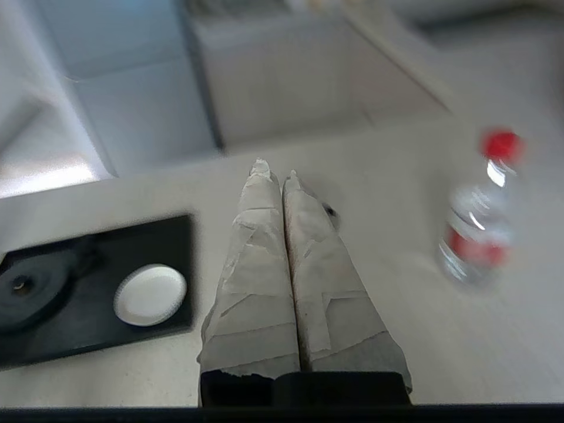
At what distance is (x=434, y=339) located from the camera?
0.469 metres

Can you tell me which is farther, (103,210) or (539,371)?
(103,210)

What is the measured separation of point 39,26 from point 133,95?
1.370ft

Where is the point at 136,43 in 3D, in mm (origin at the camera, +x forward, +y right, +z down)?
(1459, -581, -673)

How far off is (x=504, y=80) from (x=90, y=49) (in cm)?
141.8

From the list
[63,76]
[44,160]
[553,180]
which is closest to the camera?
[553,180]

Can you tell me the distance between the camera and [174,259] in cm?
60.4

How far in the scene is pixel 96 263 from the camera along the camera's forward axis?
2.019 feet

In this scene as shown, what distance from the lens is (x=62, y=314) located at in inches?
21.36

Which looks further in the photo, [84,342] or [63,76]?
[63,76]

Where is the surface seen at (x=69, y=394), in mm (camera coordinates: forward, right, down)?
(449, -267, 231)

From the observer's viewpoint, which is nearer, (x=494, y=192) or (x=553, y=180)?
(x=494, y=192)

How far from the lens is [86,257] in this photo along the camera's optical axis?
2.020 feet

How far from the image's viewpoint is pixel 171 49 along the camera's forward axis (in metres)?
1.474

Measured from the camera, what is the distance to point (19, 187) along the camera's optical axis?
7.084ft

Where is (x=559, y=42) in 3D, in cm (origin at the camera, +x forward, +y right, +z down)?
(97.3, 67.0, -41.2)

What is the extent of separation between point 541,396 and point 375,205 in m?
0.330

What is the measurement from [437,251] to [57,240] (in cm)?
65.5

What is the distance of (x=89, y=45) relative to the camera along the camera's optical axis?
142.7cm

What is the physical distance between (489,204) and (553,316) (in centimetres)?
17.7

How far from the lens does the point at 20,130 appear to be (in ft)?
8.766

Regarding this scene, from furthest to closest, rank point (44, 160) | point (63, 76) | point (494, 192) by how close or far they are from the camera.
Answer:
point (44, 160) → point (63, 76) → point (494, 192)

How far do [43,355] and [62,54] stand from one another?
52.09 inches
